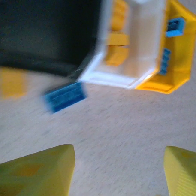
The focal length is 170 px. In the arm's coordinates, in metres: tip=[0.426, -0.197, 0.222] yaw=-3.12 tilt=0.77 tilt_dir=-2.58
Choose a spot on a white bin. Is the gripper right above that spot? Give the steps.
White bin: at (108, 78)
Going straight down, the gripper lands at: (33, 103)
Gap right in the picture ≈ 0.110 m
Gap up in the picture ≈ 0.039 m
Picture right, in the arm's axes = (cos(yaw), sin(yaw)) = (cos(-3.12), sin(-3.12)) = (-1.000, -0.022)
Picture up, in the arm's axes = (-sin(yaw), cos(yaw)) = (0.022, -1.000)
Move = gap right · picture right + gap up · picture up = 0.110 · (-1.000, -0.022) + 0.039 · (0.022, -1.000) = (-0.109, -0.041) m
New position = tip + move = (0.426, -0.197) + (-0.109, -0.041) = (0.317, -0.238) m
Distance to move = √((-0.109)² + (-0.041)²) = 0.116 m
Lined up (within 0.02 m)? 0.116 ≥ 0.02, so no
